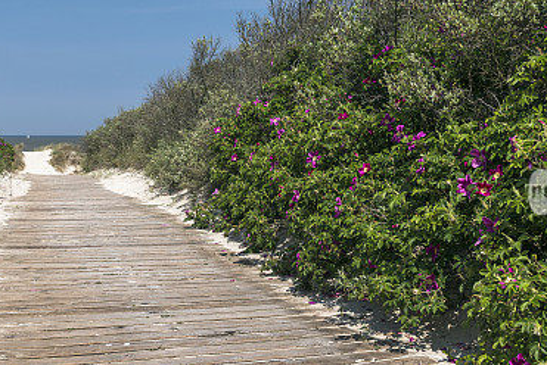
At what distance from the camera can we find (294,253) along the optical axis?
337 inches

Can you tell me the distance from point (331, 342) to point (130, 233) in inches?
268

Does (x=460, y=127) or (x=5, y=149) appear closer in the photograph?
(x=460, y=127)

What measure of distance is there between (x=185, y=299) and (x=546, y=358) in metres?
4.35

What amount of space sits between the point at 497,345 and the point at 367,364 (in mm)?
1363

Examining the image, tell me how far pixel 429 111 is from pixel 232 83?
12.6 metres

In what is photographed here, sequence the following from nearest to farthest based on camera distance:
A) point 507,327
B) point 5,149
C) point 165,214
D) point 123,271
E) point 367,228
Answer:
point 507,327, point 367,228, point 123,271, point 165,214, point 5,149

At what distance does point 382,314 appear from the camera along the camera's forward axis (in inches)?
261

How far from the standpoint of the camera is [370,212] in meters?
6.67

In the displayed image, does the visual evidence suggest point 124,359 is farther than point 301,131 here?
No

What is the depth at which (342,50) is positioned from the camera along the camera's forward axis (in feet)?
30.4

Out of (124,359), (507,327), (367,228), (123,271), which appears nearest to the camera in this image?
(507,327)

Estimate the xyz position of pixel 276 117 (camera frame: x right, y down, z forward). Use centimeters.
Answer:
(5, -117, 1112)

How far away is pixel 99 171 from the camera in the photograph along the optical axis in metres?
30.2

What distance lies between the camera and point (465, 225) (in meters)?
5.35

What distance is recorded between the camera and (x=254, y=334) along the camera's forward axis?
5.97 m

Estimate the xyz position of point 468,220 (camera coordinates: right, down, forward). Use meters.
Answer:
(1.68, 0.33, 5.36)

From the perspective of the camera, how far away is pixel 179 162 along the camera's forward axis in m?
17.1

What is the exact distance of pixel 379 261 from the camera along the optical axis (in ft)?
20.6

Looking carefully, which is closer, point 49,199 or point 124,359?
point 124,359

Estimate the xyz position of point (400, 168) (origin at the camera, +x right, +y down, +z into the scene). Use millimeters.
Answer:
(1396, -150, 6834)

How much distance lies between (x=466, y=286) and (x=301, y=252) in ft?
8.36

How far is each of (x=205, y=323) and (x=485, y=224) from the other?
9.72 feet
